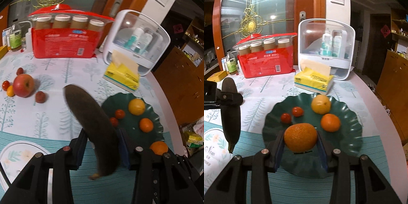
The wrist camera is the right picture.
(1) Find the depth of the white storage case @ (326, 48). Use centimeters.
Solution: 38 cm
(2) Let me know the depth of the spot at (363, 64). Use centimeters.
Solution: 249 cm
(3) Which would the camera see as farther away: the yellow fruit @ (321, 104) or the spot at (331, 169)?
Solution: the yellow fruit @ (321, 104)
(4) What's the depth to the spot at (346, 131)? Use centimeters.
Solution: 22 cm
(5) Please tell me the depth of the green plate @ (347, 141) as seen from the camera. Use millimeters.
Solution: 197 mm
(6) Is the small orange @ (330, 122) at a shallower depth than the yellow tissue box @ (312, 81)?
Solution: yes
